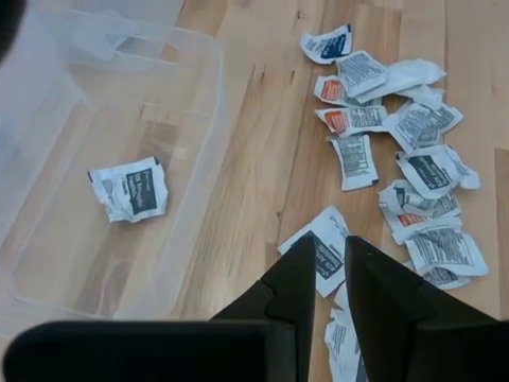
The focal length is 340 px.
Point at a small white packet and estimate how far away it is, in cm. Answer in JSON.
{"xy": [129, 185], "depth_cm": 26.1}
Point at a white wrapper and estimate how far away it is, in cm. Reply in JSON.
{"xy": [436, 171], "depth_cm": 26.6}
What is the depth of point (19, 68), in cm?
31.1
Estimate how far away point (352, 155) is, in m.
0.28
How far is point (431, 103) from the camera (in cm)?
29.1
